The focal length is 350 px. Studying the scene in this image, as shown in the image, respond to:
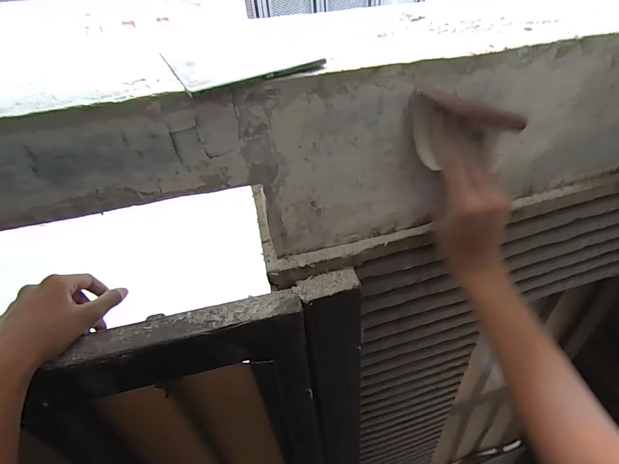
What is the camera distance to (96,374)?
1.037 feet

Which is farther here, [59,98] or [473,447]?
[473,447]

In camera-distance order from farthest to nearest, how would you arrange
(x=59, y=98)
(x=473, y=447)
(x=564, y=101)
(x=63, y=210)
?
1. (x=473, y=447)
2. (x=564, y=101)
3. (x=63, y=210)
4. (x=59, y=98)

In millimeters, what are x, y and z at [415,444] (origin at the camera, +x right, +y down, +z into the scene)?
(230, 463, 762)

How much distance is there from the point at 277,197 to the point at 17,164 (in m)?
0.18

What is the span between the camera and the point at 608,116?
349mm

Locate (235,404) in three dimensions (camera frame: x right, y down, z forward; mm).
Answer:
(-104, 246, 512)

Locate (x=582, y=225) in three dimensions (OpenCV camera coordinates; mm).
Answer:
(353, -8, 445)

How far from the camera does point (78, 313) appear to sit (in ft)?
1.07

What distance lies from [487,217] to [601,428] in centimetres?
18.4

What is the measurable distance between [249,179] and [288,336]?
15.5 centimetres

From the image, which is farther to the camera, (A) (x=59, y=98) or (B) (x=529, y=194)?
(B) (x=529, y=194)

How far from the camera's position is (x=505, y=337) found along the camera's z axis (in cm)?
30.6

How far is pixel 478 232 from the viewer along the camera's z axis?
0.30 metres

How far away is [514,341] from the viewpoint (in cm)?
30.3

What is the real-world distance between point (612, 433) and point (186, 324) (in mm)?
356

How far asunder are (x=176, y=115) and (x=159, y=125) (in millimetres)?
14

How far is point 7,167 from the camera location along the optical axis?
0.24 m

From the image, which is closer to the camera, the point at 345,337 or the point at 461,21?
the point at 461,21

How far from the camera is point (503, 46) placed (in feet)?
0.91

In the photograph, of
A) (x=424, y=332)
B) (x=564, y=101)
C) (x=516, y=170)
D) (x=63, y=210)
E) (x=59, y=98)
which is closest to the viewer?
(x=59, y=98)

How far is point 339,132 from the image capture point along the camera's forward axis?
11.17 inches

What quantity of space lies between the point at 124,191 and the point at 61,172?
3.9 centimetres
